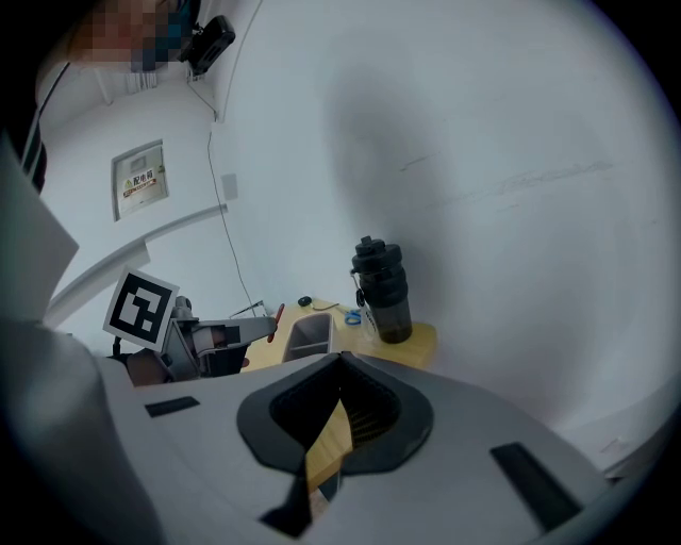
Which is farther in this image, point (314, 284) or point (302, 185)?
point (314, 284)

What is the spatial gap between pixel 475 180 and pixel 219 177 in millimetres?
1455

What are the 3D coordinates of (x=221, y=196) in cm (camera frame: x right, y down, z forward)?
(-87.1, -56.7, 95.5)

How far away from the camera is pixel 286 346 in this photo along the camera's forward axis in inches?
10.80

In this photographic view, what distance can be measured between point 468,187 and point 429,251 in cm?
11.8

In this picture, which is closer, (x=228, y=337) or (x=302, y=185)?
(x=228, y=337)

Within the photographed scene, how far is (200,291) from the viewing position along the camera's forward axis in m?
0.950

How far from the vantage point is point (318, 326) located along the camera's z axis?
32.6 cm

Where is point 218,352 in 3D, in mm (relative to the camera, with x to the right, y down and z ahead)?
(-147, 95, 155)

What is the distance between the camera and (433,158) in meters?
0.189

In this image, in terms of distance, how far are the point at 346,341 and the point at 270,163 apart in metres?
0.658

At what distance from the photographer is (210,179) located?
35.54 inches

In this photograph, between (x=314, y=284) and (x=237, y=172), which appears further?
(x=237, y=172)

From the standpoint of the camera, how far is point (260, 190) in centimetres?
66.9

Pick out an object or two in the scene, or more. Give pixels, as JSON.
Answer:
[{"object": "electrical box", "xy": [140, 178]}]

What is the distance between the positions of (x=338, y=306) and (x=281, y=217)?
40.8cm

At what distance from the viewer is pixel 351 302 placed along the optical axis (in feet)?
1.614

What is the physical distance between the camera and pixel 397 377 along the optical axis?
7.1cm
